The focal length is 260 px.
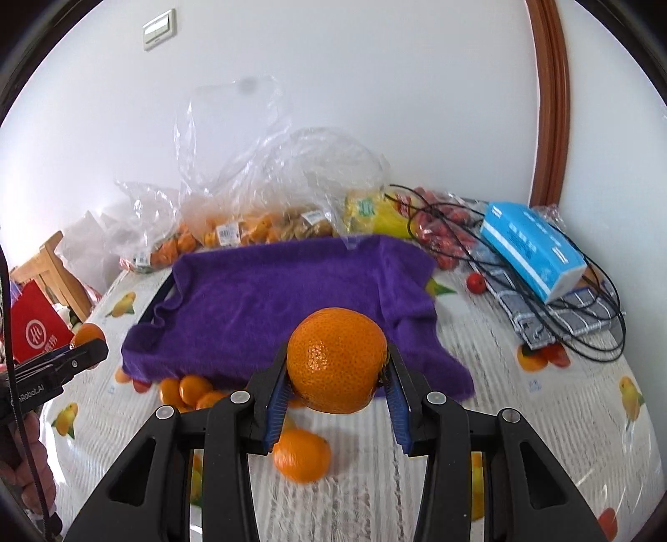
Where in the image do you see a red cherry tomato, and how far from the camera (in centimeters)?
[475,283], 28.5 centimeters

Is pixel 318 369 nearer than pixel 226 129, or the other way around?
pixel 318 369

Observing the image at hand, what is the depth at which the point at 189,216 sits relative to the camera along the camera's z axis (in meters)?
0.338

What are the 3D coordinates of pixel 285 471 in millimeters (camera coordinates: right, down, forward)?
(-37, 130, 140)

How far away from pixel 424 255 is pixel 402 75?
33.5 cm

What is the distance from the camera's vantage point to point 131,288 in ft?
1.218

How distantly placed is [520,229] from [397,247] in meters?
0.170

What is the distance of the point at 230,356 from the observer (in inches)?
9.81

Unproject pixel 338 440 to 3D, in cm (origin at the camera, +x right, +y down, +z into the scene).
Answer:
(0.0, 12.7, 18.1)

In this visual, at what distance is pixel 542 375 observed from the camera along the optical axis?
0.186 metres

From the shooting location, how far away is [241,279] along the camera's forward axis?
350mm

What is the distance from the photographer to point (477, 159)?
1.391 ft

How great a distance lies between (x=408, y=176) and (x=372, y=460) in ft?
1.556

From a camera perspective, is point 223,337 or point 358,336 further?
point 223,337

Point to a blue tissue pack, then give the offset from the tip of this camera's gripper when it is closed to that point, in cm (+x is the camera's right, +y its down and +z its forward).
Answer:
(532, 249), offset (23.7, -7.9, 11.9)

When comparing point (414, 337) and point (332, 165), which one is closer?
point (414, 337)

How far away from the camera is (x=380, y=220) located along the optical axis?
379mm

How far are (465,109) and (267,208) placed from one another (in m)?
0.414

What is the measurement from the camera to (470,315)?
0.263m
